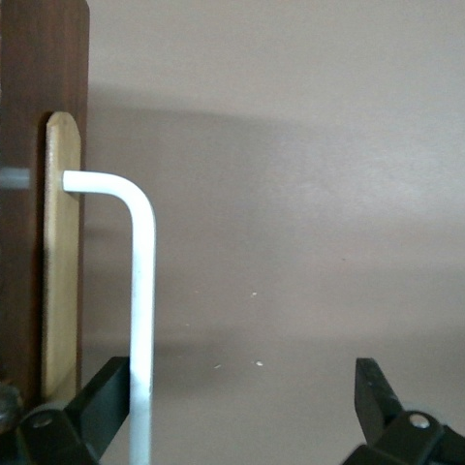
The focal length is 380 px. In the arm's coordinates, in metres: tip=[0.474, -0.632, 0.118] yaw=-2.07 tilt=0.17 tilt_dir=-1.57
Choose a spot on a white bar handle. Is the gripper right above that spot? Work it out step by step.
White bar handle: at (77, 181)
Going straight down, the gripper lands at: (230, 316)
Offset right in the image: about -0.061 m
Offset up in the image: about 0.083 m
Image right, in the arm's axes = (cos(yaw), sin(yaw)) = (cos(-2.07), sin(-2.07)) = (-0.479, -0.878)
Image up, in the arm's axes = (-sin(yaw), cos(yaw)) = (0.878, -0.479)
Move = offset right * image right + offset up * image up = -0.061 * (-0.479, -0.878) + 0.083 * (0.878, -0.479) = (0.102, 0.014) m
Target = tip + move = (0.474, -0.632) + (0.102, 0.014) = (0.576, -0.618) m
Length of the move = sqrt(0.102^2 + 0.014^2) = 0.103 m
Lined up (within 0.02 m)? 0.103 >= 0.02, so no
